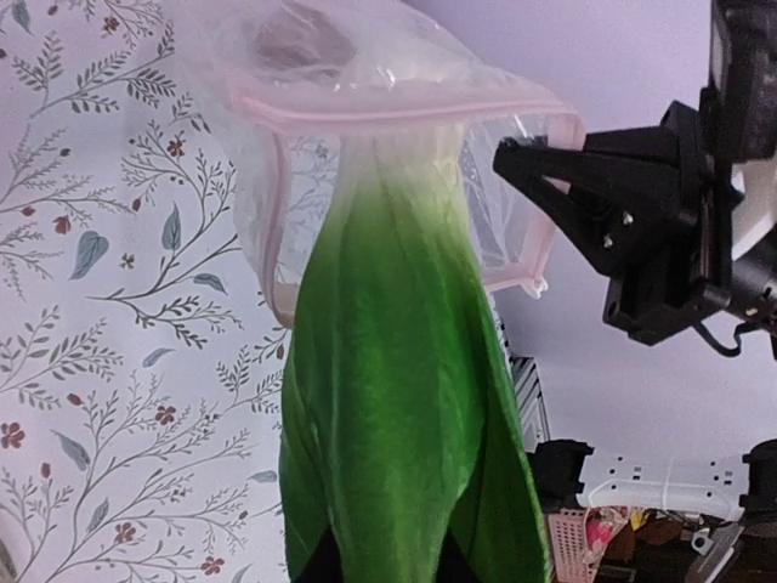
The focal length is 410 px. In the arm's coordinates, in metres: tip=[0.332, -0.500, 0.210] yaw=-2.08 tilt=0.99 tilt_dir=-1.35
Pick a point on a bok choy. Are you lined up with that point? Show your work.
Bok choy: at (389, 402)
Going straight down, the gripper lands at: (386, 495)
Error right in the image: about -0.021 m
Error up in the image: about 0.027 m
Image right, in the arm's axes = (cos(yaw), sin(yaw)) = (cos(-2.08), sin(-2.08)) = (-0.487, -0.873)
Image up, in the arm's axes = (-sin(yaw), cos(yaw)) = (0.873, -0.487)
Move = error right * image right + error up * image up = -0.021 * (-0.487, -0.873) + 0.027 * (0.873, -0.487) = (0.034, 0.005) m
Target = tip + move = (0.332, -0.500) + (0.034, 0.005) = (0.366, -0.495) m
Length of the move = sqrt(0.034^2 + 0.005^2) = 0.034 m
Lined up (within 0.02 m)? 0.034 >= 0.02, so no
